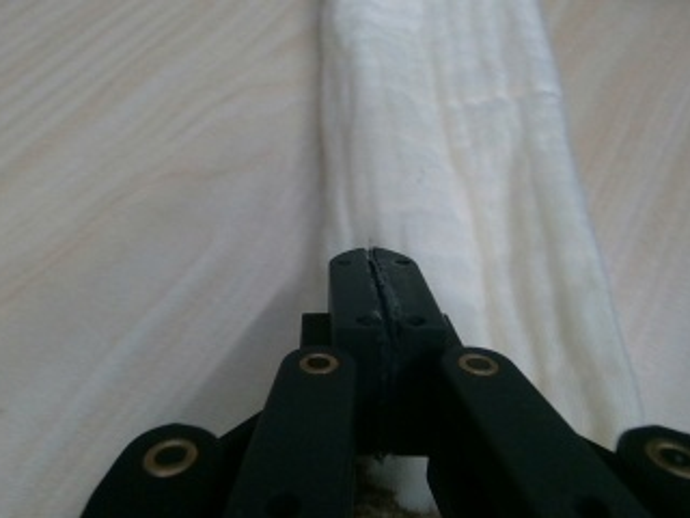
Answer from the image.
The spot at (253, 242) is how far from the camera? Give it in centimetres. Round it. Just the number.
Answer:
12
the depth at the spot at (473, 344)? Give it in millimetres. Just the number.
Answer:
97
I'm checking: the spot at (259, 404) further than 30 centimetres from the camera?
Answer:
No.
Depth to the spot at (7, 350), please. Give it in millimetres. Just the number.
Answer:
107
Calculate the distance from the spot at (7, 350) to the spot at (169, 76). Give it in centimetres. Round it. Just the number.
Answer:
9
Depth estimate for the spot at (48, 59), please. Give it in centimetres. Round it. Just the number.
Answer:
14
